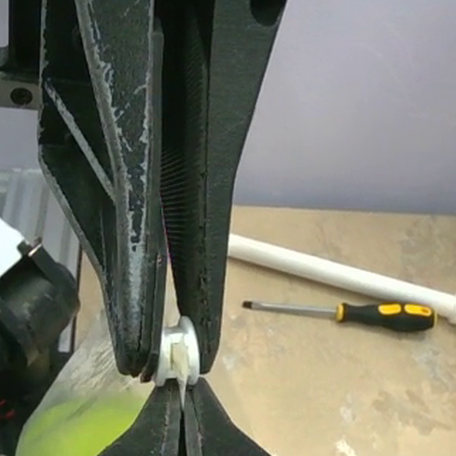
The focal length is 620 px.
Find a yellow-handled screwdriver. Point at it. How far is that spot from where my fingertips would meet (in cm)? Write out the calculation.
Where the fingertips would meet: at (183, 382), depth ≈ 14.8 cm
Yellow-handled screwdriver: at (407, 317), depth ≈ 63.3 cm
Forward = object depth − fingertip depth = 63.3 − 14.8 = 48.5 cm
Right of the fingertips ≈ 22.4 cm
Down from the fingertips ≈ 2.0 cm
Total distance = √(forward² + right² + down²) = √(48.5² + 22.4² + 2.0²) = 53.5 cm
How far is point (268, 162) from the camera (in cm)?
75.6
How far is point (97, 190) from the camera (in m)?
0.161
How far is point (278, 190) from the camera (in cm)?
78.9
